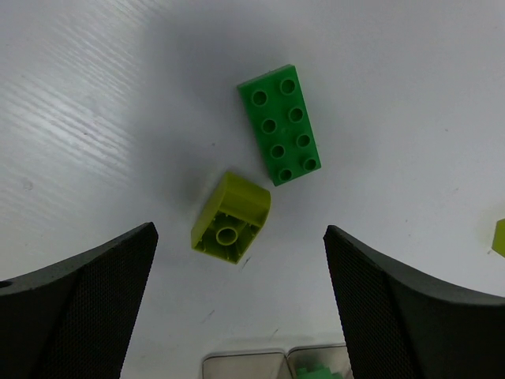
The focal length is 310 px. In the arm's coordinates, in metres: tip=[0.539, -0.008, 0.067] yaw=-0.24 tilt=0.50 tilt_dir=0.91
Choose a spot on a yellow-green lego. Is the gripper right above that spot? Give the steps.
Yellow-green lego: at (233, 215)
Going straight down, the gripper lands at: (229, 201)
Error right in the picture ≈ 0.002 m
Error up in the picture ≈ -0.007 m
Picture right, in the arm's axes = (cos(yaw), sin(yaw)) = (cos(-0.24), sin(-0.24)) = (0.971, -0.238)
Picture up, in the arm's axes = (-sin(yaw), cos(yaw)) = (0.238, 0.971)
Move = error right × picture right + error up × picture up = 0.002 × (0.971, -0.238) + (-0.007) × (0.238, 0.971) = (0.000, -0.007) m
New position = tip + move = (0.539, -0.008) + (0.000, -0.007) = (0.539, -0.015) m
Length of the move = √(0.000² + (-0.007)²) = 0.007 m
Lined up (within 0.02 m)? 0.007 < 0.02, so yes
